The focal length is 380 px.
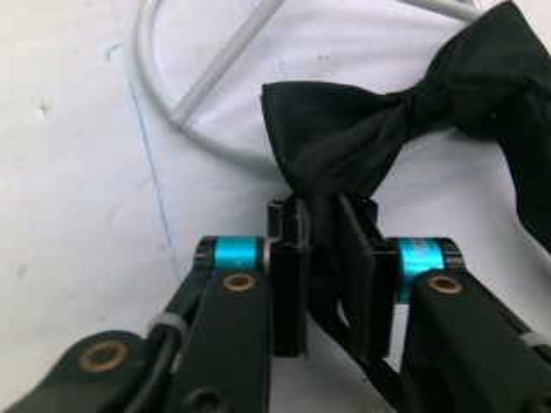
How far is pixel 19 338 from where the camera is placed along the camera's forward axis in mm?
107

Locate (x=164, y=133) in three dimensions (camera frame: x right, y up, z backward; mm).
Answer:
(-39, 26, -133)

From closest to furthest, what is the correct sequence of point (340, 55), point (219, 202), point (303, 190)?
point (303, 190) → point (219, 202) → point (340, 55)

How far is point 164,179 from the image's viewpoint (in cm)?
12.6

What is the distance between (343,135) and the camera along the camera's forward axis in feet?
0.30

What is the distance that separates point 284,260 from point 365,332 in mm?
23

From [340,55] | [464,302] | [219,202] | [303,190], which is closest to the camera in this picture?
[464,302]

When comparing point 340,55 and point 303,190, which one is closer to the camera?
point 303,190

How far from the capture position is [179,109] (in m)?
0.13

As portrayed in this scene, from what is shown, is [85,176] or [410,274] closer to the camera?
[410,274]

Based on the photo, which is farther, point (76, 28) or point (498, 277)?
point (76, 28)

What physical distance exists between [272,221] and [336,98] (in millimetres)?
35

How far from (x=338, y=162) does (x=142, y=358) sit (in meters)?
0.06

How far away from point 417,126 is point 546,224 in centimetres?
4.1

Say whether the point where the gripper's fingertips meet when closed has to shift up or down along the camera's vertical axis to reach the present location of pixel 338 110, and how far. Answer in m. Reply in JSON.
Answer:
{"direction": "up", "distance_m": 0.032}

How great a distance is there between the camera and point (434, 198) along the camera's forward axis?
12.1cm

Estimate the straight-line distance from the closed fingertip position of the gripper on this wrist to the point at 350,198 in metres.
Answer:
0.03

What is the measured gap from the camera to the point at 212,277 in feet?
0.23

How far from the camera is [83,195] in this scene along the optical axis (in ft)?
0.41

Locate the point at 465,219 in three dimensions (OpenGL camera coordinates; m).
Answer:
(0.061, -0.004, -0.118)

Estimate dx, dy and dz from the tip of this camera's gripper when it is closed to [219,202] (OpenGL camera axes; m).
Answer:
(-0.030, 0.009, -0.009)

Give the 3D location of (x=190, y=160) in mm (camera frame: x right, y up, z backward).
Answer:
(-29, 16, -129)

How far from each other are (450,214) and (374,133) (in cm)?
4.5

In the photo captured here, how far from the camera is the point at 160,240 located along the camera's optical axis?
0.12 metres

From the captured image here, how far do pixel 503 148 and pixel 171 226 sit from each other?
100mm

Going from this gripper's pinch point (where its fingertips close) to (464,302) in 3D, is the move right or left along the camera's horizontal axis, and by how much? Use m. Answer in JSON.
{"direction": "right", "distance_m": 0.021}

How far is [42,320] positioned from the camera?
0.357 ft
